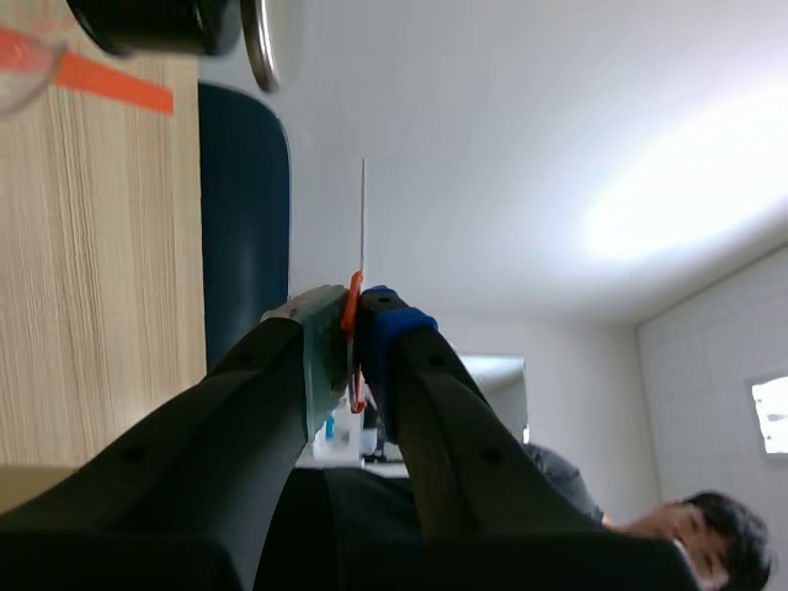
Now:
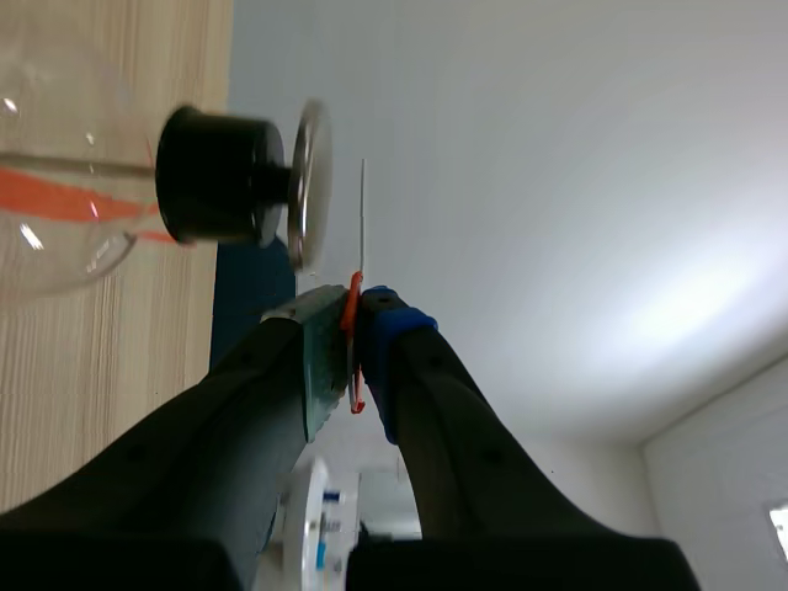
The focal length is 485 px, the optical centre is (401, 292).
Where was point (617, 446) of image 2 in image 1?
[613, 328]
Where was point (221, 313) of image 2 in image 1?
[209, 193]
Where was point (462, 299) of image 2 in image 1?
[465, 182]
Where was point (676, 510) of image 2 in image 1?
[664, 386]
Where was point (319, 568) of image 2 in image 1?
[328, 438]
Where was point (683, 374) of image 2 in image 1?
[686, 259]
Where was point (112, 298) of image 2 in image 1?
[77, 170]
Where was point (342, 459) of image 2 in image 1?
hidden
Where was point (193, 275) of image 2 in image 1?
[172, 148]
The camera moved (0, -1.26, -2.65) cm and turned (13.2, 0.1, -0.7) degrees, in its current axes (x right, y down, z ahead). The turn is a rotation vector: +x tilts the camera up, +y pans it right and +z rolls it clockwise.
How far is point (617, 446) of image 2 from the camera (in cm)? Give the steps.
Same point in image 1: (613, 328)
Lens distortion: small
Without the rotation = (613, 328) rotated by (-13.2, -0.1, 0.7) degrees = (621, 447)
Parallax in x = 621 - 617 = 4 px, too small to triangulate
Depth ~ 273.7 cm
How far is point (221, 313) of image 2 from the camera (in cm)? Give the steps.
Same point in image 1: (209, 193)
Lens distortion: small
Without the rotation = (209, 193) rotated by (-13.2, -0.1, 0.7) degrees = (212, 304)
Parallax in x = 212 - 221 = -9 px, too small to triangulate
Depth ~ 56.1 cm
